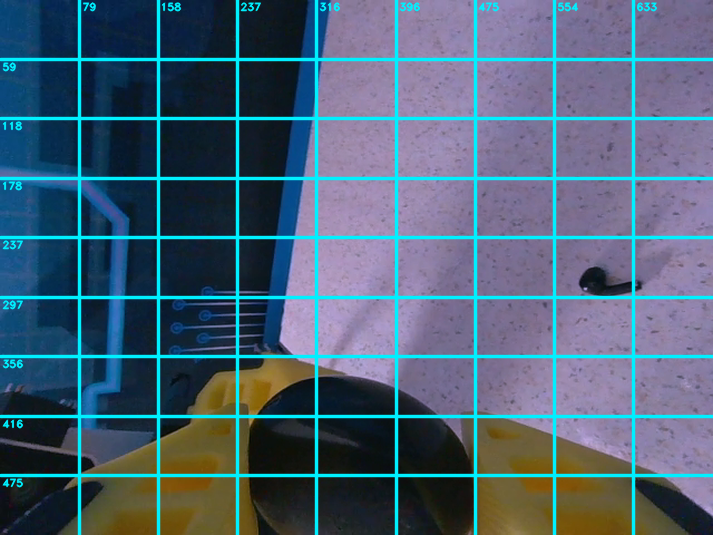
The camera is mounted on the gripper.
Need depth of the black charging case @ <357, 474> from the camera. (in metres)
~0.074 metres.
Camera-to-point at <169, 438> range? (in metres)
~0.076 metres.
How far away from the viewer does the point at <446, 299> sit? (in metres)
~0.367 metres.
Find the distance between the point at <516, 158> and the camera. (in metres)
~0.314 metres.
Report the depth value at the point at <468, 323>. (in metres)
~0.347 metres.
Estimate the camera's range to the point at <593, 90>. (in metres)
~0.269 metres.
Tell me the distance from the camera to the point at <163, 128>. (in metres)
~0.556 metres.
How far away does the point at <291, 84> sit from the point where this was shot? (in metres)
~0.630 metres.
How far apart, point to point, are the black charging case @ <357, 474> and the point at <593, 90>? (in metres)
~0.284 metres.
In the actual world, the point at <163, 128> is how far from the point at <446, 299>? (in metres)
~0.428 metres.
